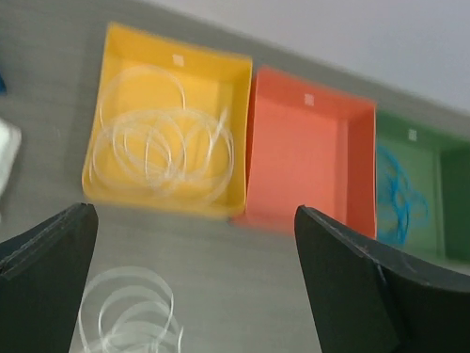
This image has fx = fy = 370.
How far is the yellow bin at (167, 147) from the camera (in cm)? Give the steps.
True size: about 18.6 cm
Edges: (96, 110), (245, 136)
Size in pixels = sqrt((245 - 96)^2 + (136 - 110)^2) = 151 px
Depth = focal length * true size / size in pixels = 370 * 18.6 / 151 = 45.6 cm
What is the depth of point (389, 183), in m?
0.565
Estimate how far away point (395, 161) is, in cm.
57.7
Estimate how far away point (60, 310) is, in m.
0.112
